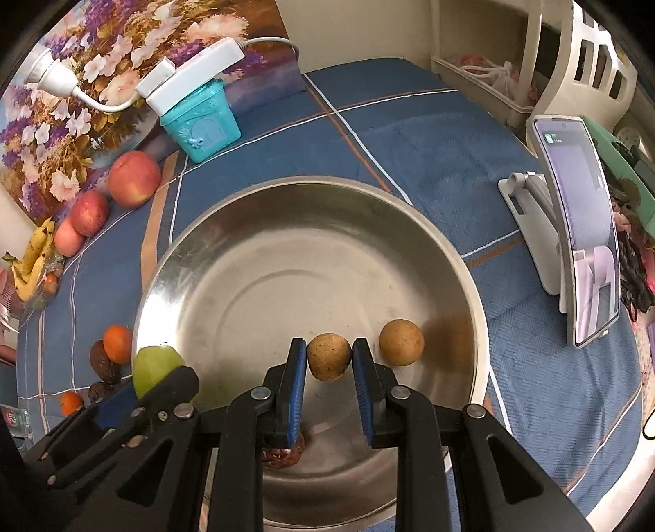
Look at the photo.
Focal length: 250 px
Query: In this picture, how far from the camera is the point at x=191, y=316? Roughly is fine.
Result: 175 mm
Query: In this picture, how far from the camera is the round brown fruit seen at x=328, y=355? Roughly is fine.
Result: 116 mm
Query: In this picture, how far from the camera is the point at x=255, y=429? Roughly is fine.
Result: 61 mm
